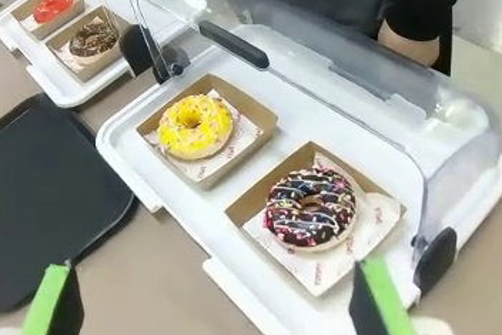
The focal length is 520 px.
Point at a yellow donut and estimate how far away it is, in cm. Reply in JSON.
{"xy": [197, 126], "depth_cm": 61.4}
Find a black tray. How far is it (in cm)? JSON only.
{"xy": [29, 197], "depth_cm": 66.9}
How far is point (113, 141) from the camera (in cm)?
64.4
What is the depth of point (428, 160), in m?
0.334
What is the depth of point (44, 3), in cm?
97.0
